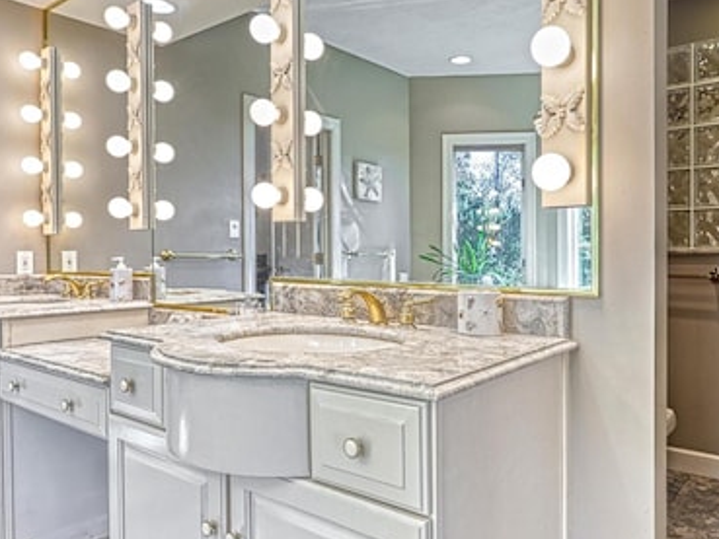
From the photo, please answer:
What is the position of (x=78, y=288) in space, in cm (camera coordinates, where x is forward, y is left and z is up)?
(291, 128, -9)

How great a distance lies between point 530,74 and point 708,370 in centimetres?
205

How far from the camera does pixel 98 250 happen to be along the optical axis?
2901mm

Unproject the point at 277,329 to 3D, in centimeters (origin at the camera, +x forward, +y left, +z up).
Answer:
(167, 22, -16)

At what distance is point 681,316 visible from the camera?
2.86 m

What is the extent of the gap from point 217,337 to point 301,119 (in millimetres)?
780

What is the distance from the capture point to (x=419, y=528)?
0.98 m

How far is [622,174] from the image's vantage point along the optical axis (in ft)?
4.25

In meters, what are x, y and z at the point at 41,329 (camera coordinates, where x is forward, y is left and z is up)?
(2.31, 1.14, -0.22)

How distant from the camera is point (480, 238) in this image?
1.61 m

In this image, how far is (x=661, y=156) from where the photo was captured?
50.3 inches

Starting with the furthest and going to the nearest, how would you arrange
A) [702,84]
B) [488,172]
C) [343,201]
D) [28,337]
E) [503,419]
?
[702,84] → [28,337] → [343,201] → [488,172] → [503,419]

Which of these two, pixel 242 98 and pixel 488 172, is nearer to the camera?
pixel 488 172

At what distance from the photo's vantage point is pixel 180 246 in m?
2.50

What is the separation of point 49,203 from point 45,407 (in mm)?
1427

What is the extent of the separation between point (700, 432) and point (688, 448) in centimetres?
10

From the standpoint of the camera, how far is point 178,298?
2506mm

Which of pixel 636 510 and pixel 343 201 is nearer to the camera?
pixel 636 510

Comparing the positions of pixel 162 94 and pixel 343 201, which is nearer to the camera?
pixel 343 201

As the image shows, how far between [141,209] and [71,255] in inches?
27.9

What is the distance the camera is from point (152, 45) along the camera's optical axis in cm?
257

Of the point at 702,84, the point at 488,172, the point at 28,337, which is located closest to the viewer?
the point at 488,172

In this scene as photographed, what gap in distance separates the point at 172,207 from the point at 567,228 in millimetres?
1693
